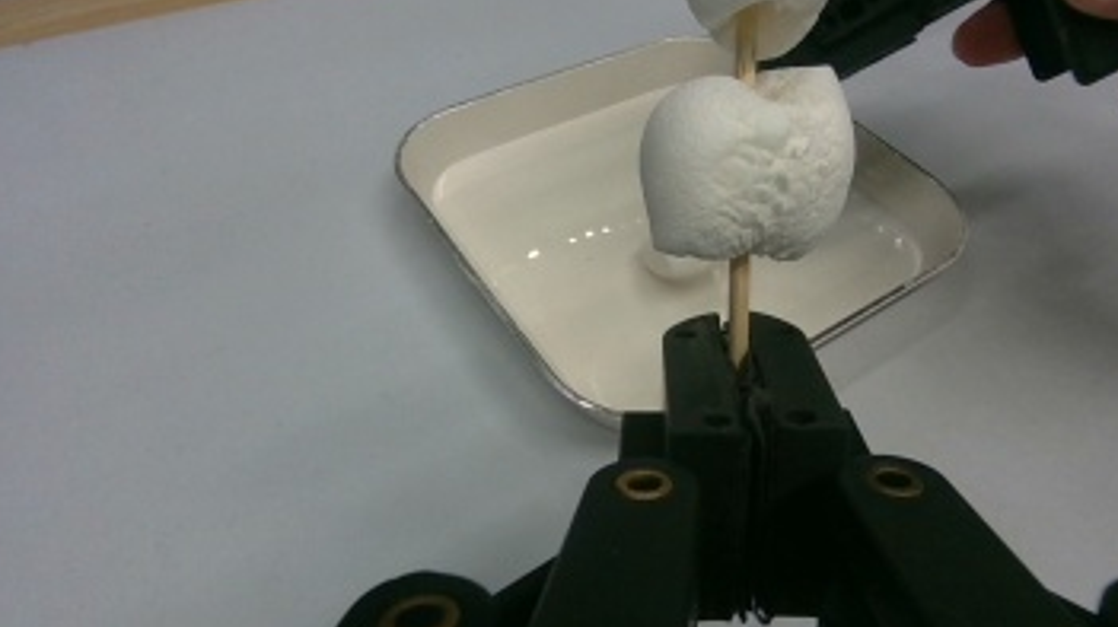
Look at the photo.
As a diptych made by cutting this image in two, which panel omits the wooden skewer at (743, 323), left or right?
Left.

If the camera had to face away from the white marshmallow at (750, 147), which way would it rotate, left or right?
Left.

